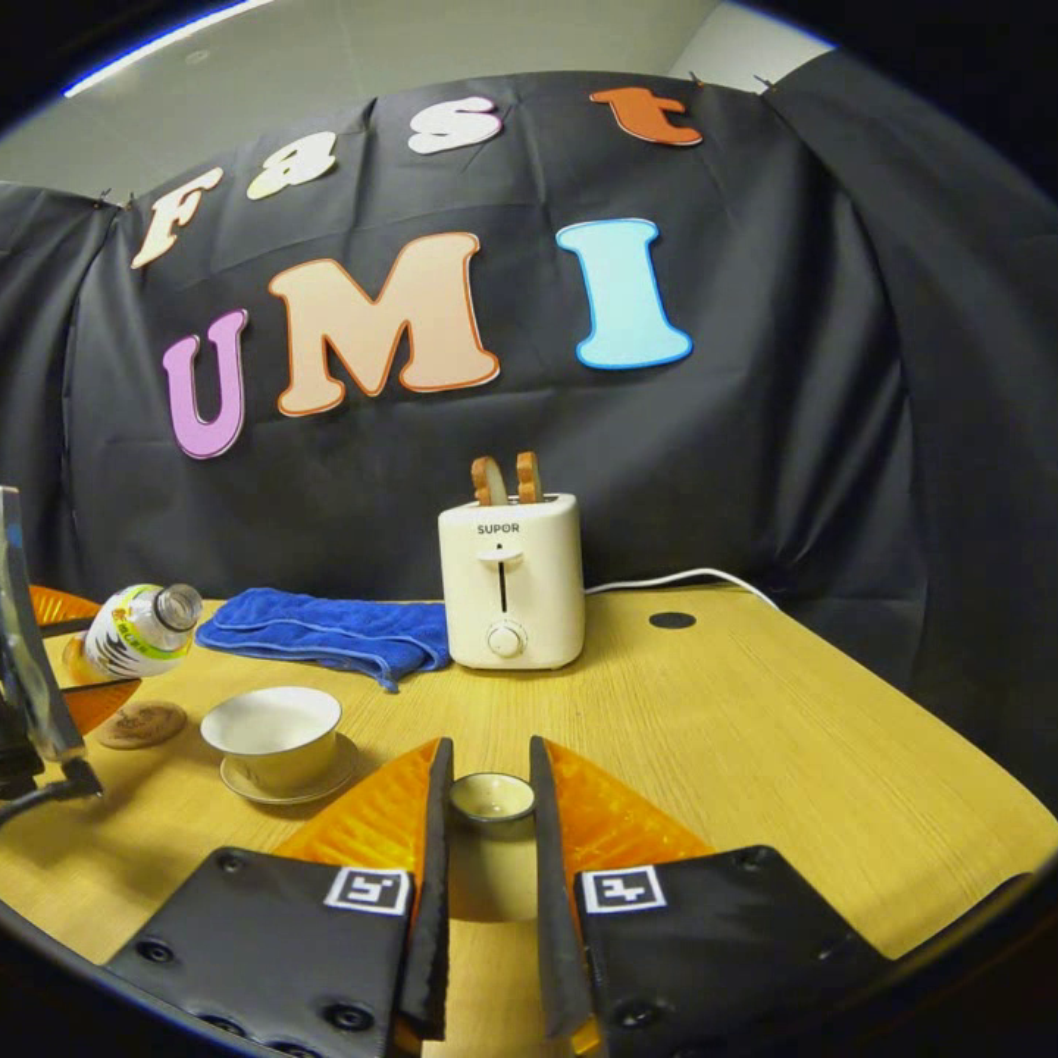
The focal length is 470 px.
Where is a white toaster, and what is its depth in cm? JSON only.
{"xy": [509, 545], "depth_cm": 40.3}
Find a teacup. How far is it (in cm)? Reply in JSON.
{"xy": [266, 725], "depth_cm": 24.6}
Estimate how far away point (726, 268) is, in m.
0.525
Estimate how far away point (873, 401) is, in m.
0.481
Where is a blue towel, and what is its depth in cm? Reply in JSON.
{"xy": [365, 637], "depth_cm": 47.2}
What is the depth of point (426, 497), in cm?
73.9
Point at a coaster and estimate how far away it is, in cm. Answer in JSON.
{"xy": [338, 773], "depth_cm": 24.2}
